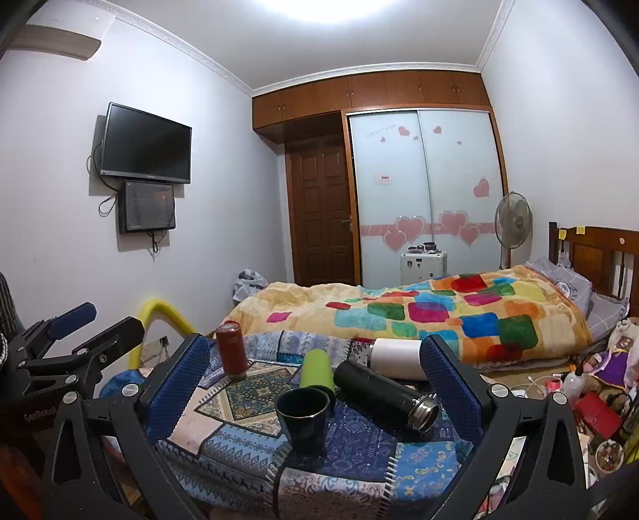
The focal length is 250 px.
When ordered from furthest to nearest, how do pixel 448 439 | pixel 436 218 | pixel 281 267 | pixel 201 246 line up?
pixel 281 267 > pixel 436 218 > pixel 201 246 > pixel 448 439

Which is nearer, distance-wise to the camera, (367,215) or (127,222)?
(127,222)

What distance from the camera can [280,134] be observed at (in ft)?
8.833

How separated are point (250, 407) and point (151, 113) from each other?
64.16 inches

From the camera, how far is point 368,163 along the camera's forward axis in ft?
7.197

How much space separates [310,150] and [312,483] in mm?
3159

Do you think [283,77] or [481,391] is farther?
[283,77]

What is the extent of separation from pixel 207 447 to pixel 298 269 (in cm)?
288.4

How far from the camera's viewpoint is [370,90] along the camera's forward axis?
2.029 meters

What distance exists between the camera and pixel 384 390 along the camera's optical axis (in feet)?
1.130

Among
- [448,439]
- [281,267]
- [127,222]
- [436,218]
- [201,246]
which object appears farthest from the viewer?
[281,267]

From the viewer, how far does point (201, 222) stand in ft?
5.648

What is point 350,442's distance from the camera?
0.970 feet

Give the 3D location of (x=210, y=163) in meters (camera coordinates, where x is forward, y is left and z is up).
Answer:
(1.809, 0.877, 0.795)

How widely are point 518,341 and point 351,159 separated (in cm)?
204.0

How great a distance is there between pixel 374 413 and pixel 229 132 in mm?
2395

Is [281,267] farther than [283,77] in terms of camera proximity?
Yes

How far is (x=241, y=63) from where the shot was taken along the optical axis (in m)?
1.741

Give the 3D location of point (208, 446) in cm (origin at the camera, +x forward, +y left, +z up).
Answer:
(27.7, 16.7, -28.3)

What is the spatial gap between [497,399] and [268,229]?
280.2cm

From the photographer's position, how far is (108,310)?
37.15 inches

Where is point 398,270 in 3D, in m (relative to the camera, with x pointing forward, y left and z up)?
(2.228, -0.722, -0.098)

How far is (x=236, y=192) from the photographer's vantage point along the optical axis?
86.16 inches
